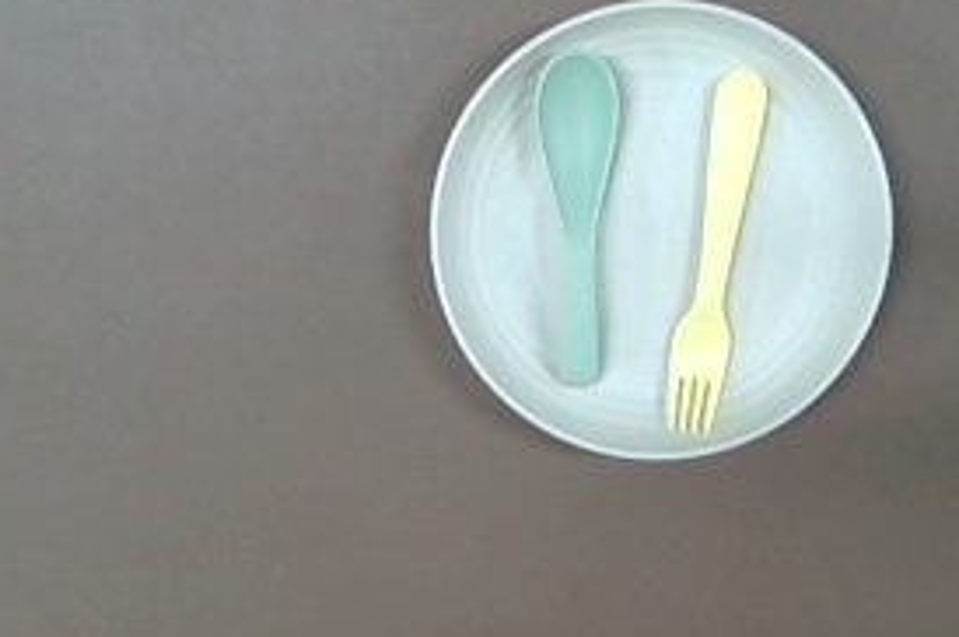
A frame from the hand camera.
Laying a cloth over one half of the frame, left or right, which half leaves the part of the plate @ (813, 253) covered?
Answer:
right
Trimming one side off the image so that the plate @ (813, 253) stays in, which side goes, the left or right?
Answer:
left
